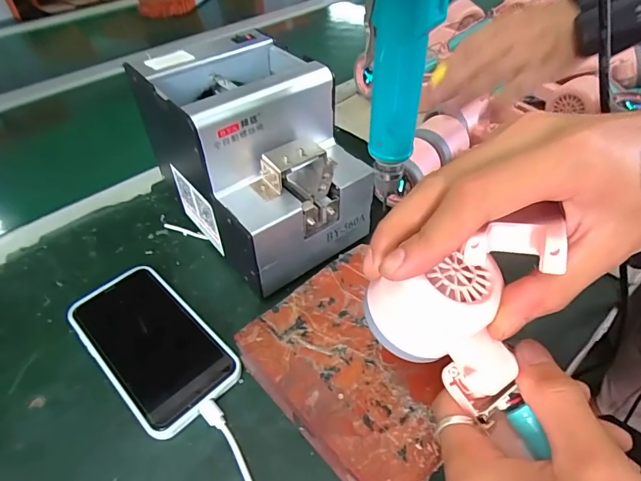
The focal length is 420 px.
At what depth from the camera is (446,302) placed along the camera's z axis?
0.642 ft

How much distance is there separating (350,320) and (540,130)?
0.547ft

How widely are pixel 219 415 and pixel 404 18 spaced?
27.6 cm

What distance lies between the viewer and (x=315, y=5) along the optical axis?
2.852 feet

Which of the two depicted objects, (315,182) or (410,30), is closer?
(410,30)

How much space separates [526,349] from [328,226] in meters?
0.181

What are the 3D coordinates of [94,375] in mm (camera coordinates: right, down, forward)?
(-165, 99, 307)

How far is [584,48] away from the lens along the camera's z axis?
1.064 feet

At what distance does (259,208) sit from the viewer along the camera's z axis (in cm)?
31.5

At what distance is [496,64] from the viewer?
350 millimetres

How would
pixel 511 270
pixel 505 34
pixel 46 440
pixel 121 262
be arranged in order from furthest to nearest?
pixel 121 262, pixel 505 34, pixel 46 440, pixel 511 270

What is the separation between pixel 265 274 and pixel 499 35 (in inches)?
10.91

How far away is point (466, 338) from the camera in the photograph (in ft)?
0.664

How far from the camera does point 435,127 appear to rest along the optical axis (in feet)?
1.448

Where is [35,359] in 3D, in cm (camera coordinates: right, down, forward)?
(-21.6, 9.0, 31.9)

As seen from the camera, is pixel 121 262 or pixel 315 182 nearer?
pixel 315 182

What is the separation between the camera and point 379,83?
11.04 inches

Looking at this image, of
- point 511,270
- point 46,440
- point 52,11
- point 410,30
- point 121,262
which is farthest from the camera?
point 52,11

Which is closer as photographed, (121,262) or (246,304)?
(246,304)

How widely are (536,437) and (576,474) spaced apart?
31mm

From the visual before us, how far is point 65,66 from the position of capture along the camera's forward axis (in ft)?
3.038

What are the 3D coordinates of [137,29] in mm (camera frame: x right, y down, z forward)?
(-427, -494, 984)

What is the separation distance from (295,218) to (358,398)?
0.441 ft
